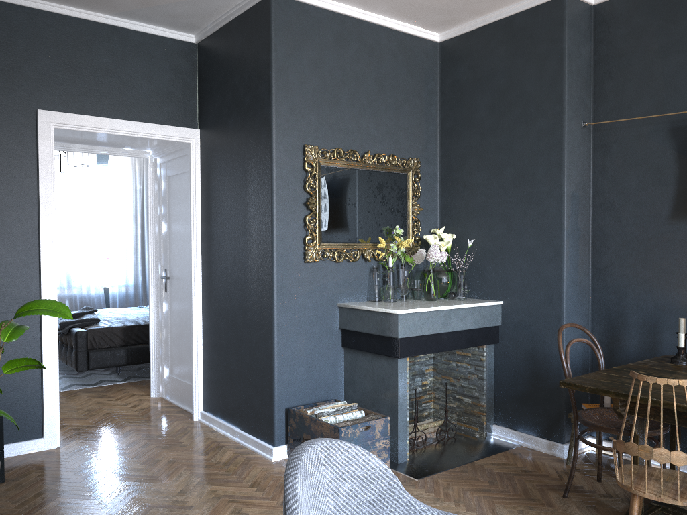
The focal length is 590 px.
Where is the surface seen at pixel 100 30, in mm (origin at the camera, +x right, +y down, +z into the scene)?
(-1713, -1667, 4190)

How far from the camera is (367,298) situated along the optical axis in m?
4.25

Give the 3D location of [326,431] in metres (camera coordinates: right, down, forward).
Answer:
(-0.10, 0.96, 3.48)

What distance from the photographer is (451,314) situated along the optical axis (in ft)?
12.8

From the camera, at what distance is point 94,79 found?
417cm

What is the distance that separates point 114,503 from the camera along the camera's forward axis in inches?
124

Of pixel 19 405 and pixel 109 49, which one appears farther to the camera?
pixel 109 49

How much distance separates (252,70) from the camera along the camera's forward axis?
155 inches

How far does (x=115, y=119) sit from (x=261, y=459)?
2.59 metres

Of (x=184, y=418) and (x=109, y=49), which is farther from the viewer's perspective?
(x=184, y=418)

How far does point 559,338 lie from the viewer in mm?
3226

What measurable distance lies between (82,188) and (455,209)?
19.6 ft

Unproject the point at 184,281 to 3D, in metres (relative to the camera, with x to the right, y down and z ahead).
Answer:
(-1.33, 0.12, 5.00)

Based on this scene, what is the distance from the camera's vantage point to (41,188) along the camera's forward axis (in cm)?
395

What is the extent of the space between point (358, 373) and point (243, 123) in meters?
1.87

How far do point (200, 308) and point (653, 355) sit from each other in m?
3.19

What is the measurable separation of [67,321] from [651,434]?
210 inches

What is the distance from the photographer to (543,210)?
3.92 meters

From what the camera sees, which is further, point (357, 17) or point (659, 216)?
point (357, 17)

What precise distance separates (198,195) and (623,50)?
313 cm

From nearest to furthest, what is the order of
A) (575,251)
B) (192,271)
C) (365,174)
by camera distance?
(575,251)
(365,174)
(192,271)

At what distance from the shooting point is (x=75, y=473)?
3.59 meters

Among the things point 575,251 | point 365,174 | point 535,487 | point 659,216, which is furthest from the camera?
point 365,174
